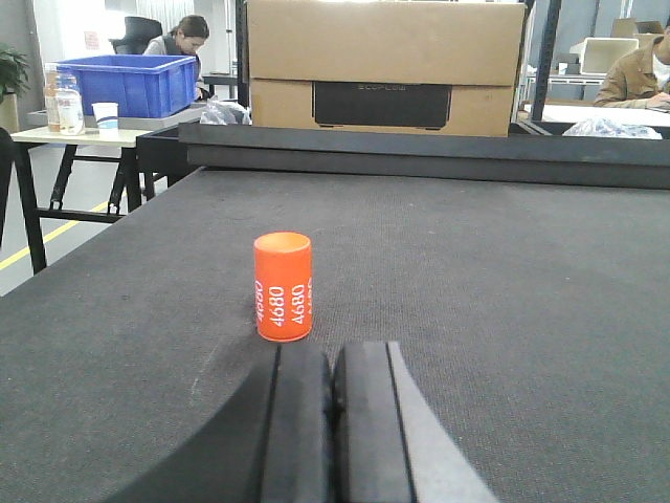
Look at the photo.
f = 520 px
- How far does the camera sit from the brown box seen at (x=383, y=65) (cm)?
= 89.5
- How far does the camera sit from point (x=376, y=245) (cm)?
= 62.0
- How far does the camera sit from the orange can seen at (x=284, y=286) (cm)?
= 40.4
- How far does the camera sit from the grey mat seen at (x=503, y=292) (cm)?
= 51.4
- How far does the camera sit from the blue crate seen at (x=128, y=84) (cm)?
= 152.6
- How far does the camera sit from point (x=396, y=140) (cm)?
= 90.9
